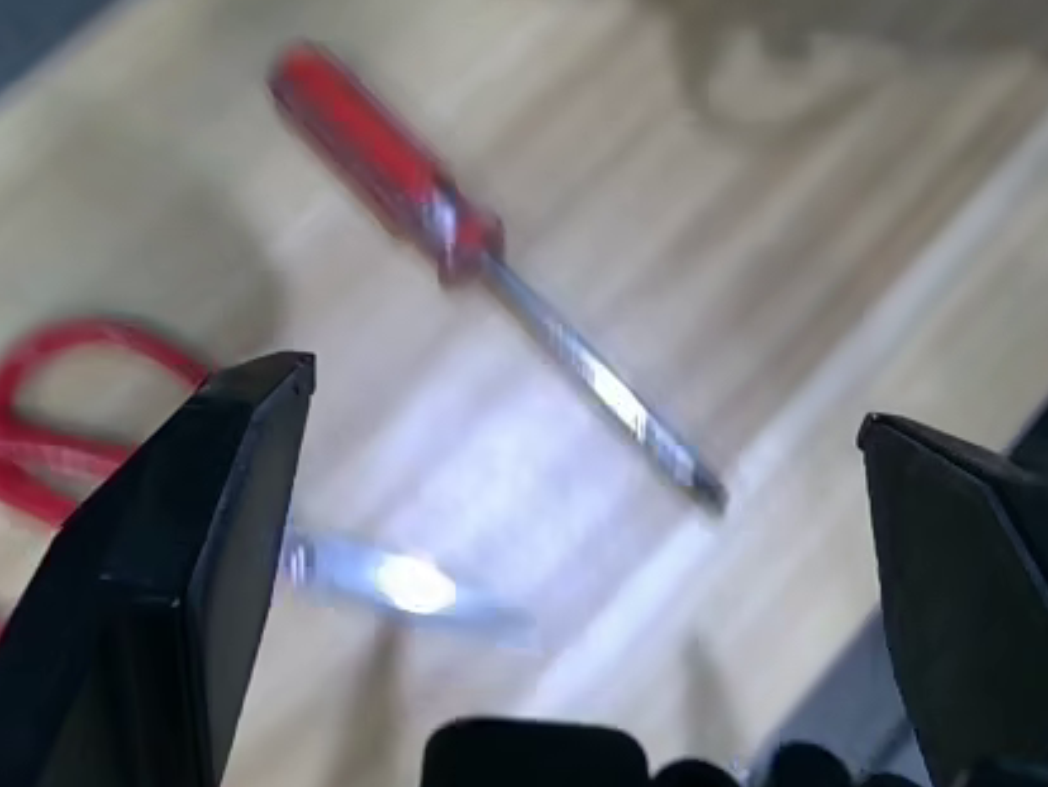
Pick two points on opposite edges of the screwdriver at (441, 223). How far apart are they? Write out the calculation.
Actual size ≈ 18.5 cm
Edges: (281, 57), (719, 510)
Apparent size = √((719 - 281)² + (510 - 57)²) = 630 px
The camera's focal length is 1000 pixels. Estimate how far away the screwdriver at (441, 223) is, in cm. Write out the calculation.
Depth = focal length × actual size / apparent size = 1000 × 18.5 / 630 = 29.4 cm
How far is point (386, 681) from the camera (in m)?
0.263
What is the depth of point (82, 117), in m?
0.317
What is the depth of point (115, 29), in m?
0.308
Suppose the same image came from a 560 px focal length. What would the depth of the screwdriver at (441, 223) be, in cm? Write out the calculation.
Depth = focal length × actual size / apparent size = 560 × 18.5 / 630 = 16.4 cm
